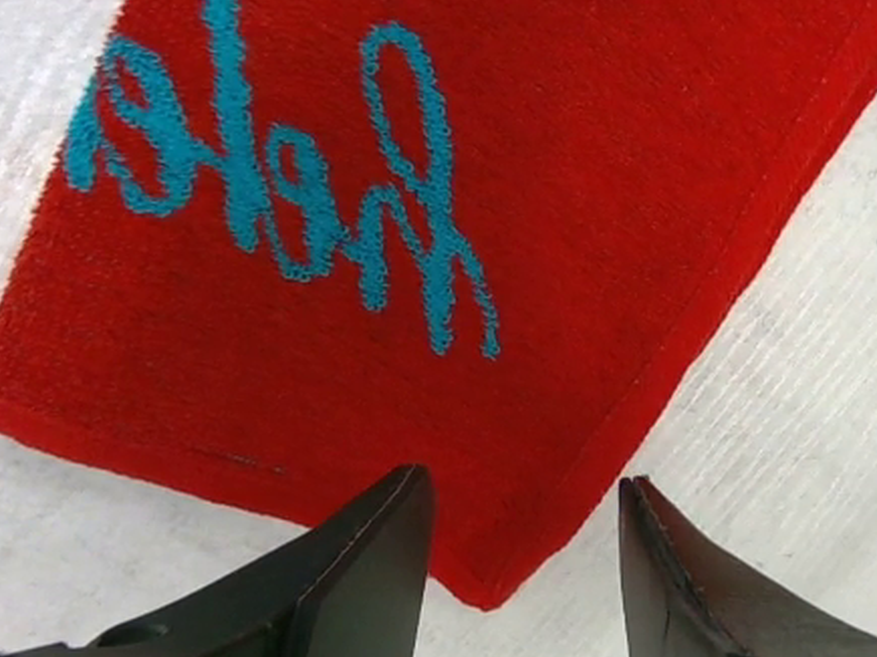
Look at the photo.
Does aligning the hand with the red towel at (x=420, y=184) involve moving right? no
